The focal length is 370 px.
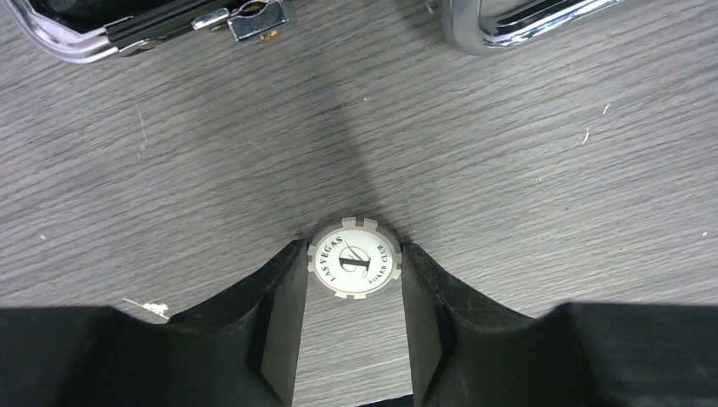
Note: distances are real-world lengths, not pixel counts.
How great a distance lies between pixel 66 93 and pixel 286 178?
0.08 meters

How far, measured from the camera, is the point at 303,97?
0.400 ft

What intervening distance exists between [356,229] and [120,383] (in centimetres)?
11.0

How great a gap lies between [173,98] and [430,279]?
0.10 m

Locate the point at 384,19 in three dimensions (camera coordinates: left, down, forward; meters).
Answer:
(-0.008, -0.056, 0.111)

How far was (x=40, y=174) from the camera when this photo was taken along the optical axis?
135 millimetres

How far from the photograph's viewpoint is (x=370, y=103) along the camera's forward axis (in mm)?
123

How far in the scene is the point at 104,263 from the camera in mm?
154

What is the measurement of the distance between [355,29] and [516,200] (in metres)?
0.09

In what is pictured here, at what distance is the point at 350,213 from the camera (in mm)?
143

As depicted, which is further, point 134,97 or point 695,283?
point 695,283

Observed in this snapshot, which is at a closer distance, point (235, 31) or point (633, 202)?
point (235, 31)

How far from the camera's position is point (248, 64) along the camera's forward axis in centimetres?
11.7

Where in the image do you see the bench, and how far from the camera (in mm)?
(508, 153), 131 mm

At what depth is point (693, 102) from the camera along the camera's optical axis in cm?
12.3

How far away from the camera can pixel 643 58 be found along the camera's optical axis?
0.381ft

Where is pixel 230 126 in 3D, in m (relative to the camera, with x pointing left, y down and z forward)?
(0.044, -0.027, 0.126)

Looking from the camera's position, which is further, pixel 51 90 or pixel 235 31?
pixel 51 90
